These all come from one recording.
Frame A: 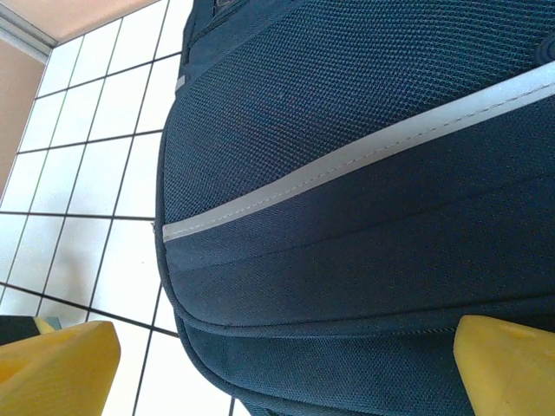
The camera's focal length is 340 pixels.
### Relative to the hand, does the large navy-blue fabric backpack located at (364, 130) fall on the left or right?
Right.

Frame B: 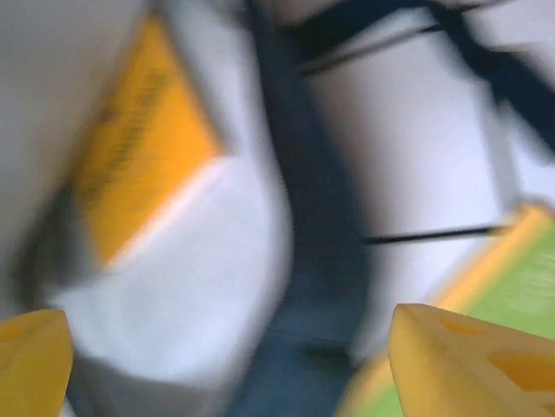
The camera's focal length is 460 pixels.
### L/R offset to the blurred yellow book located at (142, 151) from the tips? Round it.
5 cm left.

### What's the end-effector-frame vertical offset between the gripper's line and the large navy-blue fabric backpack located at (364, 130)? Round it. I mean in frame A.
4 cm up.

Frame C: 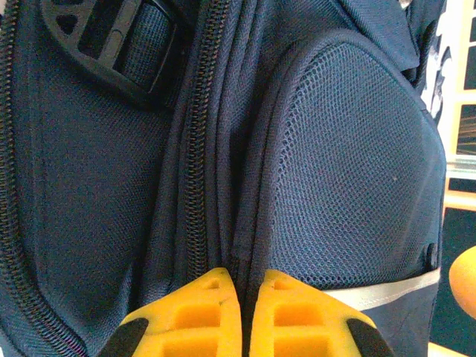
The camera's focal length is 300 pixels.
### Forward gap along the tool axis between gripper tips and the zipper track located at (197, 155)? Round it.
Roughly 2 cm.

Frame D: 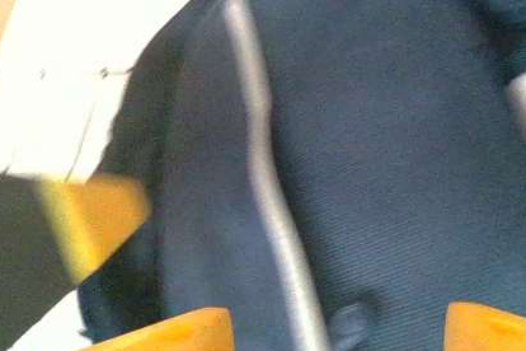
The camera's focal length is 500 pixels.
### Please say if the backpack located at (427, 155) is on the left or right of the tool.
Right.

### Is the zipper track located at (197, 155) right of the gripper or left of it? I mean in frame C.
Left.

